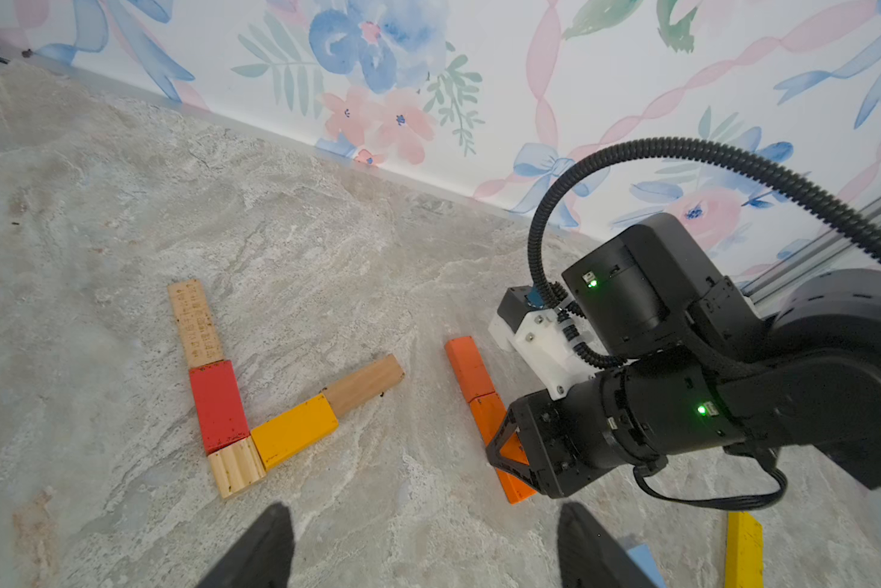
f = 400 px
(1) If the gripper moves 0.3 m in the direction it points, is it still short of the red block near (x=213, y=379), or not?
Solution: no
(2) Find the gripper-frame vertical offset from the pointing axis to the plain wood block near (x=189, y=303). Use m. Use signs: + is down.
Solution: 0.071
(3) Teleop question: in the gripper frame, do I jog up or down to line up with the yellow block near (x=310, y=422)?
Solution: down
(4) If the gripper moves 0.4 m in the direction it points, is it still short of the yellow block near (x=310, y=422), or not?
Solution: no
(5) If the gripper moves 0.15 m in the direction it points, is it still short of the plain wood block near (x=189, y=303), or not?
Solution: yes
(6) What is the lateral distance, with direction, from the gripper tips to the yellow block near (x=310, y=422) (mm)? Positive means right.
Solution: -92
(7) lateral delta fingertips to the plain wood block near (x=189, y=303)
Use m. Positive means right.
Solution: -0.194
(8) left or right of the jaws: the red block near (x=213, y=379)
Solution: left
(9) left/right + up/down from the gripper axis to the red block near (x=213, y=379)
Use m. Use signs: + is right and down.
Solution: [-0.162, 0.107]
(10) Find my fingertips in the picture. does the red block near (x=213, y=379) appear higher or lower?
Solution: higher
